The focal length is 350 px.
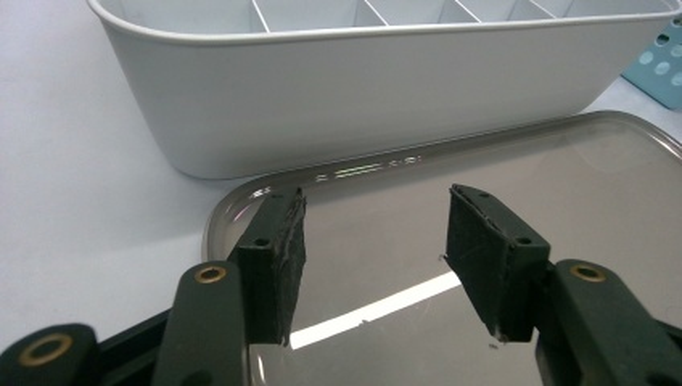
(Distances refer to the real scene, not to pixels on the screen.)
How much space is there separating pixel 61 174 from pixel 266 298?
0.148 metres

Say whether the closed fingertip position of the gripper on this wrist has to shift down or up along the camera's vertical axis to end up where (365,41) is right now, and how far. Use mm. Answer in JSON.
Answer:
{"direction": "up", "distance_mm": 64}

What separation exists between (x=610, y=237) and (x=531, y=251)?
0.158 m

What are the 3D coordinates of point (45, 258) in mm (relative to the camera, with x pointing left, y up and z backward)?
(117, -26, -137)

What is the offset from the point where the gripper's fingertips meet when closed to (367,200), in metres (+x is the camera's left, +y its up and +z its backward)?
(-0.003, 0.004, -0.065)

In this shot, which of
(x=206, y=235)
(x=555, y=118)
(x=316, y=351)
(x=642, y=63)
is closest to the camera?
(x=316, y=351)

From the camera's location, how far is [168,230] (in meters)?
0.152

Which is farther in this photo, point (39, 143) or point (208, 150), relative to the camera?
point (39, 143)

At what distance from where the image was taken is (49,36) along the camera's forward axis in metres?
0.224

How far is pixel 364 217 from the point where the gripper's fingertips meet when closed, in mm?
58

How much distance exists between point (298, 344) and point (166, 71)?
107 millimetres

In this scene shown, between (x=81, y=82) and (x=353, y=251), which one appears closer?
(x=353, y=251)

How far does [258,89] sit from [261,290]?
0.082 m

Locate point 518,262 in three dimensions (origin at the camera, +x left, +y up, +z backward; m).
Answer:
(-0.037, -0.014, -0.072)

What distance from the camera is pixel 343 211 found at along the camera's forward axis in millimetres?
172

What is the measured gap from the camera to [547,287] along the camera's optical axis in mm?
70

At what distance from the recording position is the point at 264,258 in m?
0.071

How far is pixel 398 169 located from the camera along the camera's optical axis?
19.4 centimetres

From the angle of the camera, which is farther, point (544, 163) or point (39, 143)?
point (544, 163)

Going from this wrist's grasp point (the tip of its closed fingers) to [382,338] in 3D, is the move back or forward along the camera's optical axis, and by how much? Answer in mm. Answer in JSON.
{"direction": "forward", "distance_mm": 23}

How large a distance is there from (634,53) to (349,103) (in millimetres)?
189

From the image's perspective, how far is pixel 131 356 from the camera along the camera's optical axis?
0.202 ft

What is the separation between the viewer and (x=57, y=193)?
155 mm

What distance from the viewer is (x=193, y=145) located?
14.6 centimetres

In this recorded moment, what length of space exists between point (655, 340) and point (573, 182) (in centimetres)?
18.7

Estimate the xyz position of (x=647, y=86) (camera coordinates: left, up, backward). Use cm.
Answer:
(-25.5, 8.9, -28.9)

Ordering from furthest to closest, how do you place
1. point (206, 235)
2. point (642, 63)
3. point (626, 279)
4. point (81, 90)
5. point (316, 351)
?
point (642, 63) > point (81, 90) > point (626, 279) > point (206, 235) > point (316, 351)
